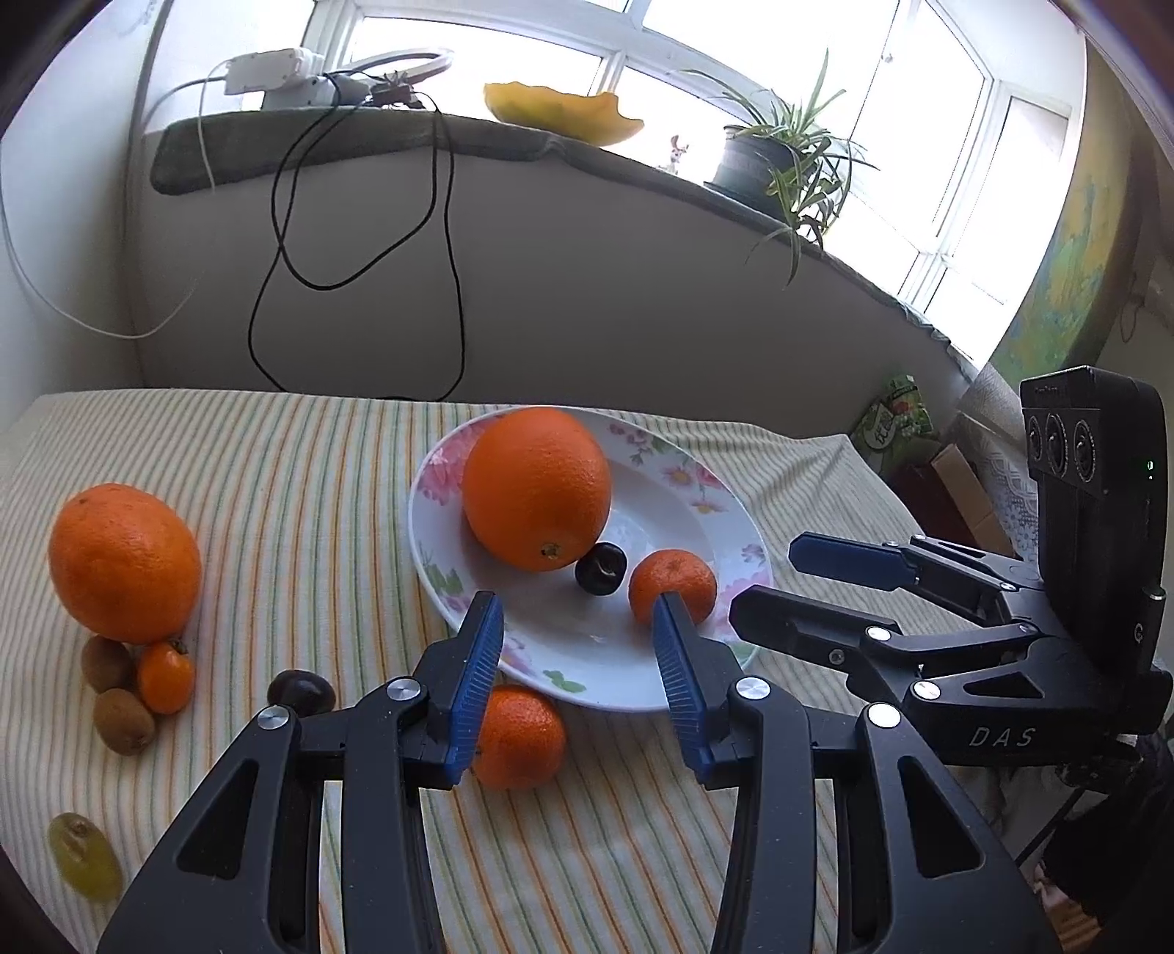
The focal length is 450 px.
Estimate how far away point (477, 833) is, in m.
0.12
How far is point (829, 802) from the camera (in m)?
0.15
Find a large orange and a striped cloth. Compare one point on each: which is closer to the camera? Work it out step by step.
Large orange: at (536, 488), depth: about 16.9 cm
Striped cloth: at (291, 488), depth: about 19.9 cm
Compare the depths: 16.9 < 19.9
Closer: large orange
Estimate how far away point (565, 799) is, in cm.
13.7
